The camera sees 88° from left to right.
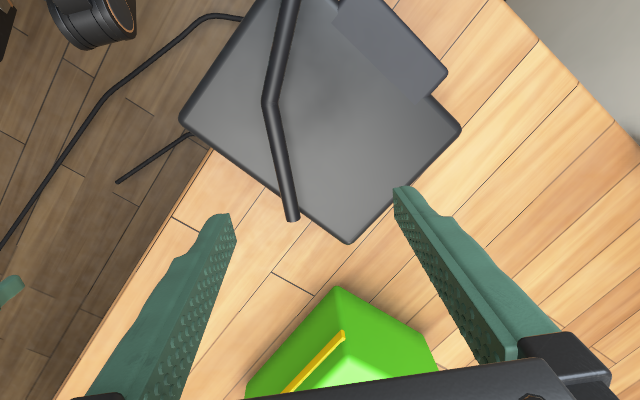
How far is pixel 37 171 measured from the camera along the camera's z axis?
1.154 metres

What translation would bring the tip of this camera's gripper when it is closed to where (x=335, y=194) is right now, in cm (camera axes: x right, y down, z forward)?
(2.0, -1.3, 18.5)

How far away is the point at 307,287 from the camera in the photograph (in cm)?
50.9

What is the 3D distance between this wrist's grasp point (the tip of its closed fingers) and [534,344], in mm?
112

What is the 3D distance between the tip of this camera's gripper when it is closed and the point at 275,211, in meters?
0.293

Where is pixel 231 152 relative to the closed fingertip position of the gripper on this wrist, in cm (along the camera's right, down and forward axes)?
(-8.4, -5.4, 16.1)

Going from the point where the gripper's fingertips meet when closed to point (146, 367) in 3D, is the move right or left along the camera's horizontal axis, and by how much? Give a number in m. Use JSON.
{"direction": "left", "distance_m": 0.039}

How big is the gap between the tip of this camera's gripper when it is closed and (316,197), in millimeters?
185

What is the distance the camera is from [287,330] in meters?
0.540

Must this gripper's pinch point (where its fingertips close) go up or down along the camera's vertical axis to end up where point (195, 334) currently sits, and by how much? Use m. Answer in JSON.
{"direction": "down", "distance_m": 0.036}

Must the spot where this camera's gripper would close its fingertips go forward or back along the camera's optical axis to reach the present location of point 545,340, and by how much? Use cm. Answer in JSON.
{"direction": "back", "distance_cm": 9.7}

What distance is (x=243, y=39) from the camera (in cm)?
29.0

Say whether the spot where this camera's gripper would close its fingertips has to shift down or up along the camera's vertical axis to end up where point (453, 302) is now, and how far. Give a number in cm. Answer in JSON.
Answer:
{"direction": "down", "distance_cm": 2.3}

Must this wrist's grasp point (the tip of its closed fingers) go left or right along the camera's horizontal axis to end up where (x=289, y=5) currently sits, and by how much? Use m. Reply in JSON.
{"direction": "left", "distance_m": 0.021}

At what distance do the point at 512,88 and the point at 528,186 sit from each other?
0.141m

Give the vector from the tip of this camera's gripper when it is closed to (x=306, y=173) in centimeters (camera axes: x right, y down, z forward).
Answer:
(-1.0, -3.5, 17.4)

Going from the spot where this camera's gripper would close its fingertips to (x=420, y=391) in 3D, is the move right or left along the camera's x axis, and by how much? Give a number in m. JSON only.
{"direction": "right", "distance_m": 0.020}

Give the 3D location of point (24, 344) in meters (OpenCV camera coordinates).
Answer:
(-1.284, 0.628, 1.447)

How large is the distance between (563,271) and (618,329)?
189mm

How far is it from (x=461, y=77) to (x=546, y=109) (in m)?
0.123
